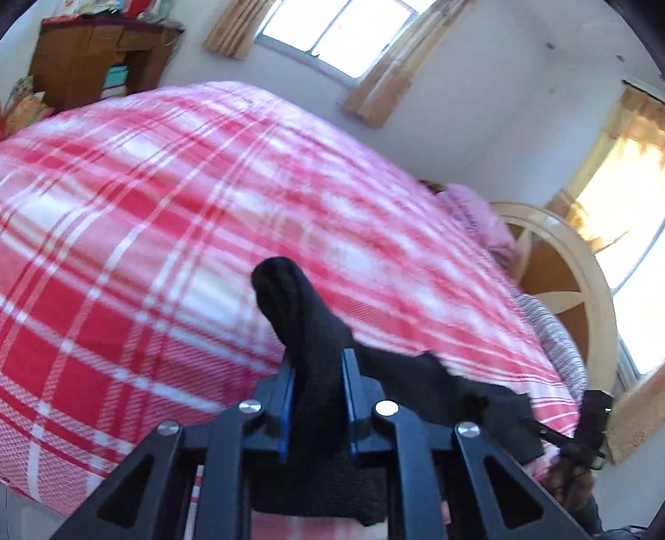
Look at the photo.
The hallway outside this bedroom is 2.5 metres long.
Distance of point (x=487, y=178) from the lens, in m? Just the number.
2.015
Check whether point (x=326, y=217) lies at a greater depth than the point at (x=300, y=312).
Yes.
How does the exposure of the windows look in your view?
Very bright and overexposed
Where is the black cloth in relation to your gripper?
Between your gripper's jaws
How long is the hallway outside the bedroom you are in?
The hallway is 2.5 metres long.
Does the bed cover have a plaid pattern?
Yes, it does
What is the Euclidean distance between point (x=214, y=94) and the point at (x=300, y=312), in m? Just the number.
0.771
